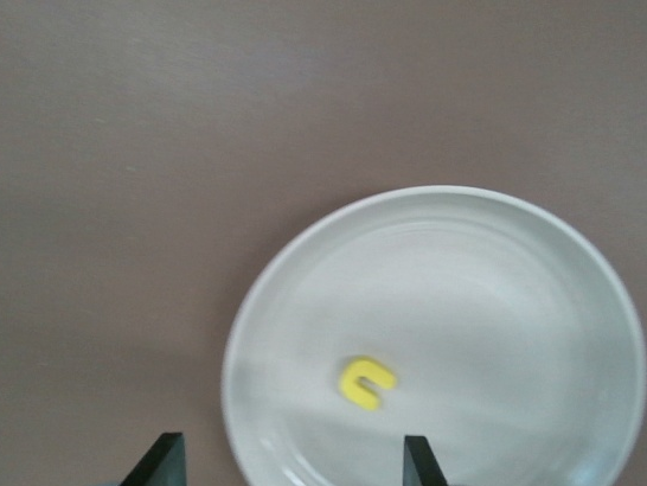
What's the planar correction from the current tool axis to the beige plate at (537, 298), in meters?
0.114 m to the right and 0.047 m up.
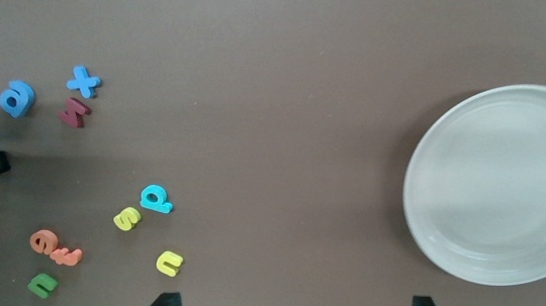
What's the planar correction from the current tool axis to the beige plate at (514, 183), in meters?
0.197 m to the right and 0.013 m up.
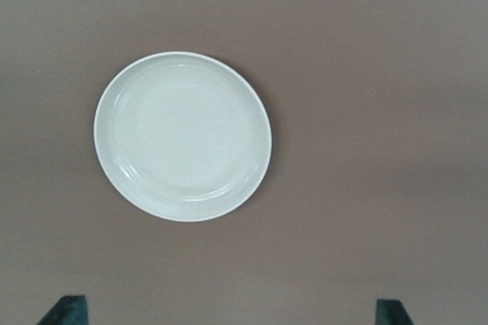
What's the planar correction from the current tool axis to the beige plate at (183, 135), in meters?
0.083 m to the left and 0.009 m up.
